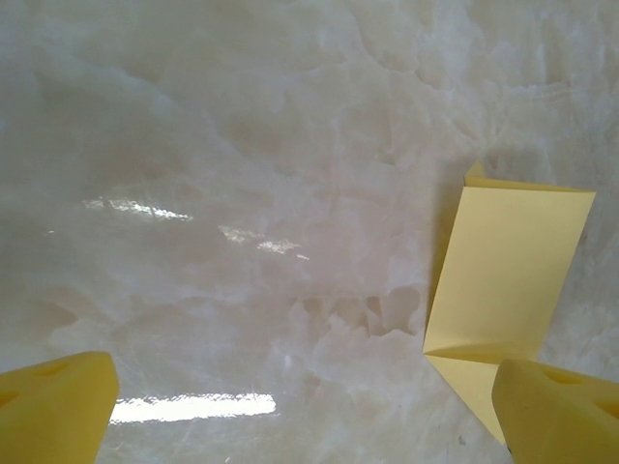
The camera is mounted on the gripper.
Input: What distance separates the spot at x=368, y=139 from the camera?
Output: 17.1 cm.
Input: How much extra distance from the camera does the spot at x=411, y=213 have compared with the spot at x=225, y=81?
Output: 6.1 cm.
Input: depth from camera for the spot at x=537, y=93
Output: 23.9 cm.
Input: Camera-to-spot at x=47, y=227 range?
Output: 11.1 cm.
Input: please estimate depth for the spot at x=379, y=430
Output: 20.7 cm.
